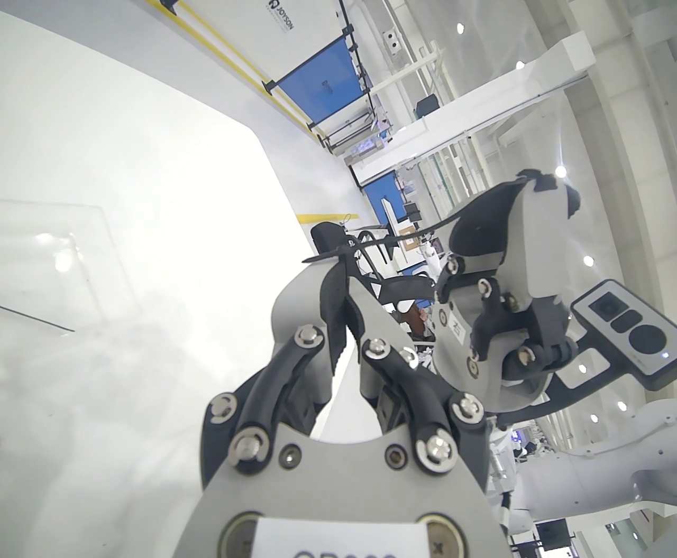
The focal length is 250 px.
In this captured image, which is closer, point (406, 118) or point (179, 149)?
point (179, 149)

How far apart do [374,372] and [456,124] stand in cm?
460.5

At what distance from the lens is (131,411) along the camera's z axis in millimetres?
187

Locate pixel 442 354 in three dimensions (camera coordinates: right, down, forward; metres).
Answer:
(0.068, 0.053, 0.175)

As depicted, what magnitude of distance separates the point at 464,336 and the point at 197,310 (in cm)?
26.8

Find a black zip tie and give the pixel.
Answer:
[391, 240]

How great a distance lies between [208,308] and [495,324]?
11.45 inches

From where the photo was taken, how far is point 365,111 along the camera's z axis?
4011 mm

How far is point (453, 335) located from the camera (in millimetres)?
159

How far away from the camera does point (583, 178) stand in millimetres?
3429

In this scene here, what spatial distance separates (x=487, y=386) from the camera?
5.09 inches

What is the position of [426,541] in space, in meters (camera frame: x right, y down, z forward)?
(0.015, 0.050, 0.044)

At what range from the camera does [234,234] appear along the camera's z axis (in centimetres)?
38.9

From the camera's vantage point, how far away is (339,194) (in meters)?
4.211

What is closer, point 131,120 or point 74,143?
point 74,143

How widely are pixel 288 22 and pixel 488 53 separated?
11.607 ft

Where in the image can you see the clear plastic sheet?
(64, 248)

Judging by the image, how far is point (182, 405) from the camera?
0.224 metres

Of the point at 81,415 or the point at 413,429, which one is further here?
the point at 81,415
